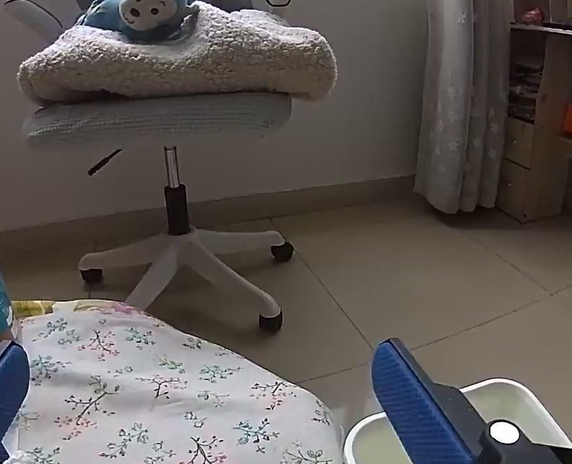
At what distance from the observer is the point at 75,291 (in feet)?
3.35

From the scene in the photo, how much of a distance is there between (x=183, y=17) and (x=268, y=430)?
68.1 cm

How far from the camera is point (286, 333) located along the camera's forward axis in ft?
2.96

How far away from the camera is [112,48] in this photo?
0.59 m

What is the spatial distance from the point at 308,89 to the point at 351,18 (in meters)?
0.83

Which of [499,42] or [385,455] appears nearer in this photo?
[385,455]

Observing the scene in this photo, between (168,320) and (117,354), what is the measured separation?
485 mm

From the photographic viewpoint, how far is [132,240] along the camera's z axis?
1311 mm

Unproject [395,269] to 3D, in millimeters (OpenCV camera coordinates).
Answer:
(306, 103, 1142)

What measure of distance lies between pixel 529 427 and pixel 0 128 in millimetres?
1413

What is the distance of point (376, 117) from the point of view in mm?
1478

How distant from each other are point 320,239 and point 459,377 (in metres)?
0.65

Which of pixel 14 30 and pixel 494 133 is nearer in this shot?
pixel 14 30

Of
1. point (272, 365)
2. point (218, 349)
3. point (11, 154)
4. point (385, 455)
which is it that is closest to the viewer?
point (385, 455)

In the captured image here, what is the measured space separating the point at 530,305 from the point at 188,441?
0.96 metres

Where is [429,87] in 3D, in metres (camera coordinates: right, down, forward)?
(0.506, -0.479, 1.327)

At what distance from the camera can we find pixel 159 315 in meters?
0.94

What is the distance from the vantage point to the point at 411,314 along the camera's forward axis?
37.86 inches

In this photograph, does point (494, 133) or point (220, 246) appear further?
point (494, 133)

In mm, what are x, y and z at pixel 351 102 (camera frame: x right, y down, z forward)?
(239, -448, 1425)

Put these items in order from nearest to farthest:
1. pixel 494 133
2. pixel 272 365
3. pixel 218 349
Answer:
pixel 218 349, pixel 272 365, pixel 494 133

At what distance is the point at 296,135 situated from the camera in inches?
55.30

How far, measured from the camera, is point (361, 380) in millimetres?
774
